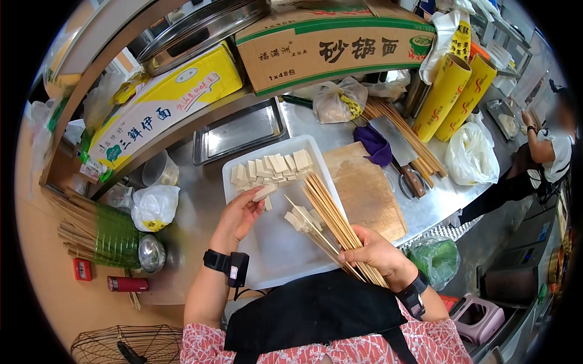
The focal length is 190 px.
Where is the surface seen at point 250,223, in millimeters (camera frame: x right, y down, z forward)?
(-107, 82, 398)

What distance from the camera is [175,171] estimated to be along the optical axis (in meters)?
0.663

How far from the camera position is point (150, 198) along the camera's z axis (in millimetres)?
485

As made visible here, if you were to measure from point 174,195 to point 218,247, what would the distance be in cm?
42.4

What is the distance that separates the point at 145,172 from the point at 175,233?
0.942ft

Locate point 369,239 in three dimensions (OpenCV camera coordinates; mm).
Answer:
(120, 93, 298)

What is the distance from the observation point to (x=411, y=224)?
508mm

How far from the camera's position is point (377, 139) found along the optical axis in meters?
0.574

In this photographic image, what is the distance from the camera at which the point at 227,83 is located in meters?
0.347

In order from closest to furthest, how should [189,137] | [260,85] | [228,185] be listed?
1. [260,85]
2. [228,185]
3. [189,137]

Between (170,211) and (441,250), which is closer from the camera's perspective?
(170,211)

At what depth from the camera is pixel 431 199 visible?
54.3 centimetres

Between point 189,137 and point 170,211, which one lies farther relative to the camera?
point 189,137

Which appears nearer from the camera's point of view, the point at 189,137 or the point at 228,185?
the point at 228,185

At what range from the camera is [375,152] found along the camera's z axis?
55.5 cm

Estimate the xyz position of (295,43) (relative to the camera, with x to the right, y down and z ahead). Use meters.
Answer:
(-0.007, -0.257, 0.265)

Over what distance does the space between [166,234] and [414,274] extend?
0.817 metres

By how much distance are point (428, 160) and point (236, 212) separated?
0.635 m

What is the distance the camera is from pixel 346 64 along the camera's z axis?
1.088 feet

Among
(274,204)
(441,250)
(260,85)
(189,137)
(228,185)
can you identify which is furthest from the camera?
(441,250)

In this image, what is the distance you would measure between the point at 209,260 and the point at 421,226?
59.8cm

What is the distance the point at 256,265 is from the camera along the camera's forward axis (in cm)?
46.8

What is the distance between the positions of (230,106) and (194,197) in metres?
0.411
